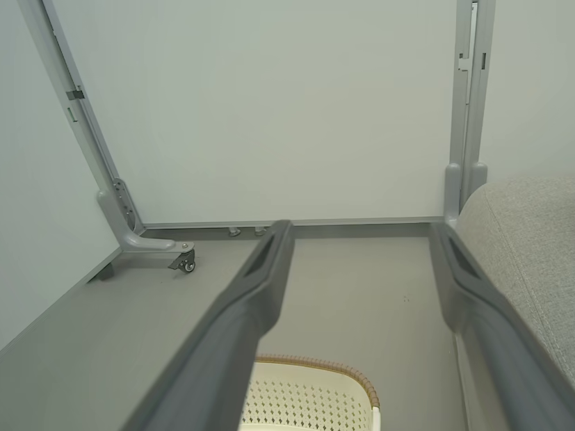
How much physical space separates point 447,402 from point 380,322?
21.3 centimetres

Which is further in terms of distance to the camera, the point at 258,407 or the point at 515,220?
the point at 258,407

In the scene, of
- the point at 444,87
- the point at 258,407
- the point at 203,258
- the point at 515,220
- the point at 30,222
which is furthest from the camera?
the point at 203,258

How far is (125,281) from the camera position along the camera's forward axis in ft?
3.490

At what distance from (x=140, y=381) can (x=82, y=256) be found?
1.228 ft

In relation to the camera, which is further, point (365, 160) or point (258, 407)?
point (365, 160)

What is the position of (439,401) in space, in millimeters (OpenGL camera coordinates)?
(256, -317, -549)

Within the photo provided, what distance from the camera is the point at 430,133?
0.804m

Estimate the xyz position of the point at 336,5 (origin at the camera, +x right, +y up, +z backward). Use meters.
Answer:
(0.107, 0.465, -0.730)

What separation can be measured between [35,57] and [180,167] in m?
0.393

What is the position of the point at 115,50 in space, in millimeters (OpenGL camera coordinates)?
(-426, 413, -908)

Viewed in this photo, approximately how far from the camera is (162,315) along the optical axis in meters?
0.901

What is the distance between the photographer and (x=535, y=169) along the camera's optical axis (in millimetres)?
766

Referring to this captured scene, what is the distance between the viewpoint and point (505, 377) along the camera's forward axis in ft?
0.185

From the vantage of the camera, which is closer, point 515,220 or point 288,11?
point 515,220

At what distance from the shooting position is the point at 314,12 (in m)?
0.749

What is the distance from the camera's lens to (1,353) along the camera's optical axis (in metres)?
0.758

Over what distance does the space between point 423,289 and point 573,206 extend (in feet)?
1.490

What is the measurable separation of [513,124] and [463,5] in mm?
298

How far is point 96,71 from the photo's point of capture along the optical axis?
95.1cm

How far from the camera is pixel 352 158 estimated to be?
89.2 centimetres

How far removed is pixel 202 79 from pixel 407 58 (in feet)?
1.667

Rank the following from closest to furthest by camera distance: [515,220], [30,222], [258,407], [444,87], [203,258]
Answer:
1. [515,220]
2. [258,407]
3. [444,87]
4. [30,222]
5. [203,258]
